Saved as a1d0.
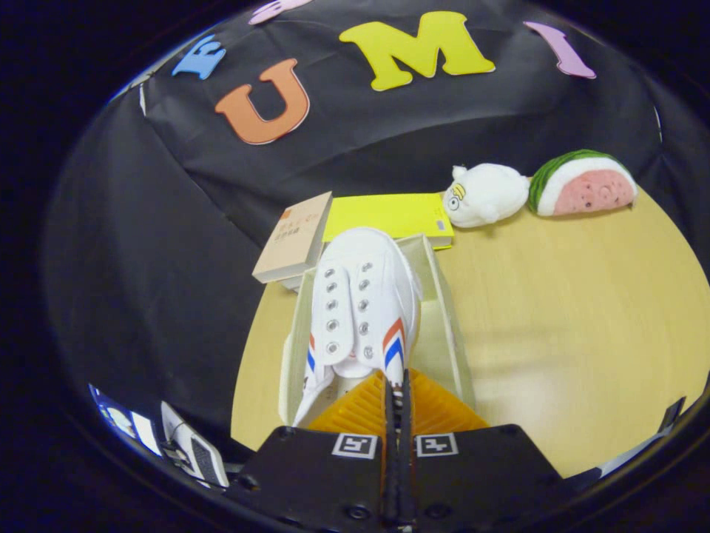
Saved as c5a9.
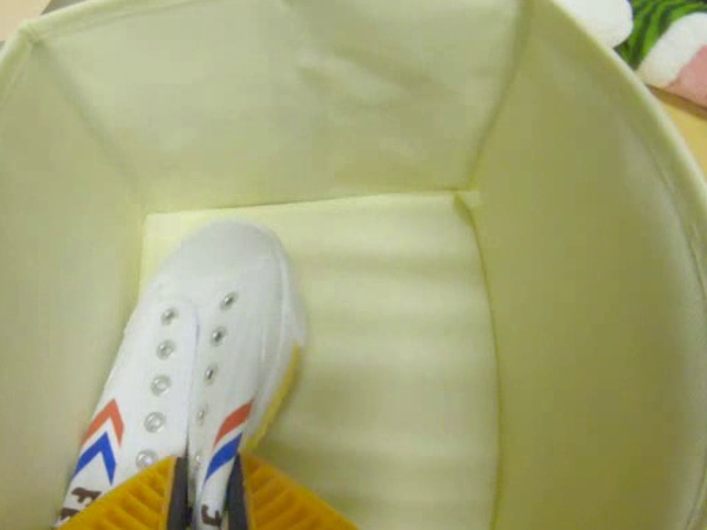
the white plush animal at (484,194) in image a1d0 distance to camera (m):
0.392
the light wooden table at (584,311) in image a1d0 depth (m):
0.234
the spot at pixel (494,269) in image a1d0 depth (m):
0.382
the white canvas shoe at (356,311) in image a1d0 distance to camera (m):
0.146
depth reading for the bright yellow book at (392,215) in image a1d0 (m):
0.500
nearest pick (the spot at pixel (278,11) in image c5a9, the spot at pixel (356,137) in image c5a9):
spot at pixel (278,11) in image c5a9
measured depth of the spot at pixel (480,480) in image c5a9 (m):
0.189
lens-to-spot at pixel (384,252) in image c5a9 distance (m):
0.244
